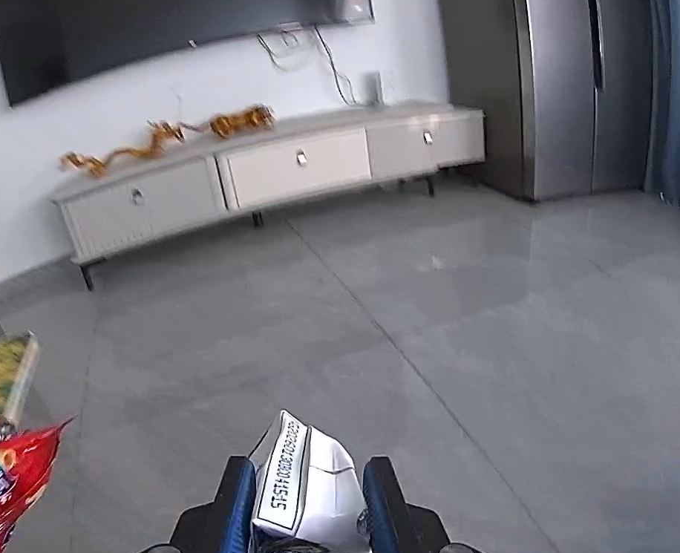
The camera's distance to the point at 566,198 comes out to 1.9 m.
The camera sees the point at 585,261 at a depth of 1.4 m.
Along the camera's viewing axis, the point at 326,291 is 1.4 m out.
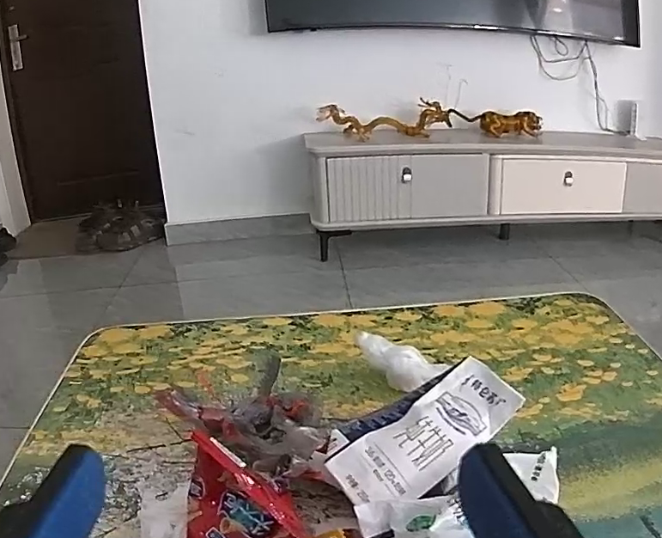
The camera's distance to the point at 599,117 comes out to 2.0 m.
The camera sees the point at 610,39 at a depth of 1.8 m.
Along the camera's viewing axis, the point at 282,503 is 0.3 m out.
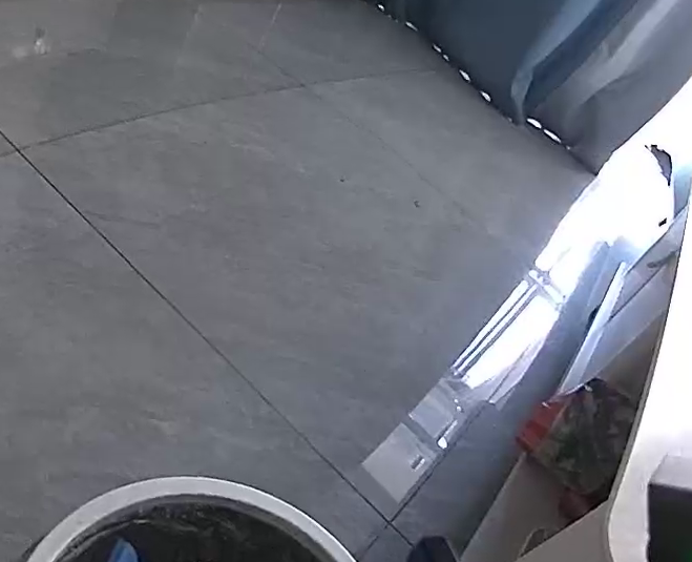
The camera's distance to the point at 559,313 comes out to 1.4 m.
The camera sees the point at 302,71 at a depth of 1.6 m.
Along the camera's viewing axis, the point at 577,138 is 2.2 m out.
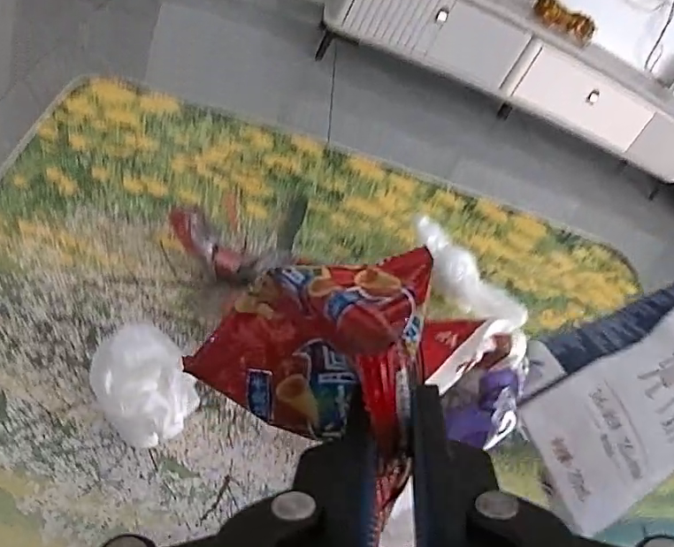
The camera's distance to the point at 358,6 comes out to 1.5 m.
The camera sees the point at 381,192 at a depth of 0.5 m.
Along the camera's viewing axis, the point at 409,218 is 0.4 m out.
